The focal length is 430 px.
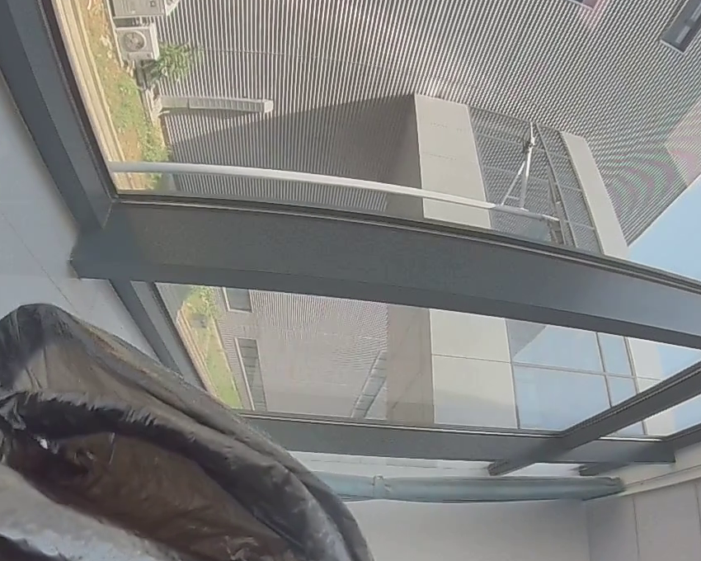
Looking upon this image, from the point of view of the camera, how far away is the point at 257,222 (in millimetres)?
868

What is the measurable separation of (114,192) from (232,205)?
253mm

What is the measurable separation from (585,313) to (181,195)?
894mm

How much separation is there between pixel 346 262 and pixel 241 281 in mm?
209

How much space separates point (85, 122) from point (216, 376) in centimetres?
111.0

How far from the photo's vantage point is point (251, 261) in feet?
2.69

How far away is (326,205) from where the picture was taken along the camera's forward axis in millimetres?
900

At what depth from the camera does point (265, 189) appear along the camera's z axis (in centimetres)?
88.6

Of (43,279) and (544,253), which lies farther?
(544,253)

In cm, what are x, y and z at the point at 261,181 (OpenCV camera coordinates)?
(-17.9, -20.2, 87.1)

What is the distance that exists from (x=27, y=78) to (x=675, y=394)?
1.88m

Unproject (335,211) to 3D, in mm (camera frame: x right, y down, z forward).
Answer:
(-31, -143, 901)

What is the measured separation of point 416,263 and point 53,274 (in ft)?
2.29

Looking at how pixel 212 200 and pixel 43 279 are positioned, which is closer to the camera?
pixel 43 279

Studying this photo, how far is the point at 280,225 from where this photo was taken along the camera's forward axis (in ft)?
2.85

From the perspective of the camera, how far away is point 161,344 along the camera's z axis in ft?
4.20

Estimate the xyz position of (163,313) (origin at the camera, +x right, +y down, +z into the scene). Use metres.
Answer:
(-0.558, 0.085, 1.230)

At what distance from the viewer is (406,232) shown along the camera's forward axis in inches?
35.72

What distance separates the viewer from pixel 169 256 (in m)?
0.81

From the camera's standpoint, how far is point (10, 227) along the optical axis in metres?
0.58
